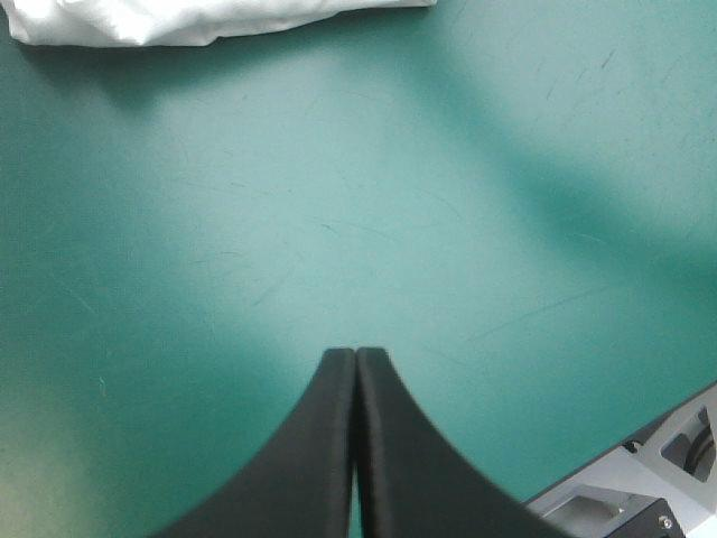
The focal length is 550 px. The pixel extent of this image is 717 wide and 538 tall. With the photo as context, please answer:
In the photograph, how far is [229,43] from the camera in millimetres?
347

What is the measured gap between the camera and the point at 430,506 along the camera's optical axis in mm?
64

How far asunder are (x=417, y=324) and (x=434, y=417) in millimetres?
55

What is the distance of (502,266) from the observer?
35.6cm

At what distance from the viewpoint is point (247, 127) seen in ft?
1.110

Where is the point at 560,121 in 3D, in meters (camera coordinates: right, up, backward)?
(0.142, 0.082, -0.384)

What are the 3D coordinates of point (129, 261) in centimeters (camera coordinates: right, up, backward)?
(-12.6, -1.2, -31.3)

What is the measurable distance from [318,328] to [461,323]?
0.089m

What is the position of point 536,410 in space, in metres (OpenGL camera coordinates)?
(0.112, -0.104, -0.343)

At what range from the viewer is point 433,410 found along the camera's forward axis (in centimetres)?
33.1

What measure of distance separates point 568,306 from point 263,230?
200 millimetres

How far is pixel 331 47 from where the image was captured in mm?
359

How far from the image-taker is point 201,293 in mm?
318

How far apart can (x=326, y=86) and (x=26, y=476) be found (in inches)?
10.78

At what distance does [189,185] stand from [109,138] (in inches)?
2.07

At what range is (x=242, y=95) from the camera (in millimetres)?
341

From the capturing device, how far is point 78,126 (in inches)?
12.64

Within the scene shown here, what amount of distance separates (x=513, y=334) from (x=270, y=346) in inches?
5.96
